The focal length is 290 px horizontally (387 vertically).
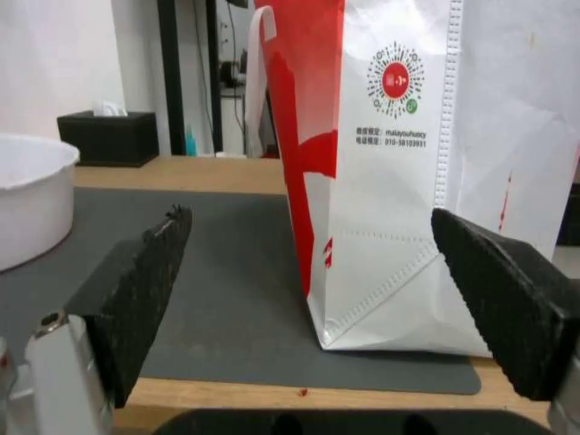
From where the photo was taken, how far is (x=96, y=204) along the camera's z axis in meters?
0.56

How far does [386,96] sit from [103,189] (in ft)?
2.04

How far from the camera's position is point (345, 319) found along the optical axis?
0.28 m

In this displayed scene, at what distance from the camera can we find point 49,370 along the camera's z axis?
0.198 ft

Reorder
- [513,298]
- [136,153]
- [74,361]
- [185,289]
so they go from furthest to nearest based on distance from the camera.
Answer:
[136,153] > [185,289] > [513,298] > [74,361]

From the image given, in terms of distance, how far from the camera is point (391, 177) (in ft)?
0.81

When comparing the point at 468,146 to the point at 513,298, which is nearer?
the point at 513,298

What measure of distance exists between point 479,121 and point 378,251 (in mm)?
111

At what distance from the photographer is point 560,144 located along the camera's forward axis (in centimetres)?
22.9

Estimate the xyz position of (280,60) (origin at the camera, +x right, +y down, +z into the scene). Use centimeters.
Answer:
(-1.1, -11.5, 28.8)

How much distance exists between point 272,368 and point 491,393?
0.654 feet

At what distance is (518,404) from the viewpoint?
0.822 feet

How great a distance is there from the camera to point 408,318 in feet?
0.89

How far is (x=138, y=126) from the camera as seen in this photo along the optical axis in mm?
750

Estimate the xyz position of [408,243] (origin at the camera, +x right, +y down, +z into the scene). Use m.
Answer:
(0.102, 0.018, 0.255)

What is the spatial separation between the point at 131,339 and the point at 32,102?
3.544ft

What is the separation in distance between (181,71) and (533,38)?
3.640ft

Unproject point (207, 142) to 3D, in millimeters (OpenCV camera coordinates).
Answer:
(-418, -273, 1456)

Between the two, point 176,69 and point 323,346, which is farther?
point 176,69

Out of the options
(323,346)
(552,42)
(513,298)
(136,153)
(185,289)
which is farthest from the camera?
(136,153)

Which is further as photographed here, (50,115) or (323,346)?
(50,115)

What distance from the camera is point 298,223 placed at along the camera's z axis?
1.008 ft

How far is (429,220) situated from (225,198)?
1.418 feet
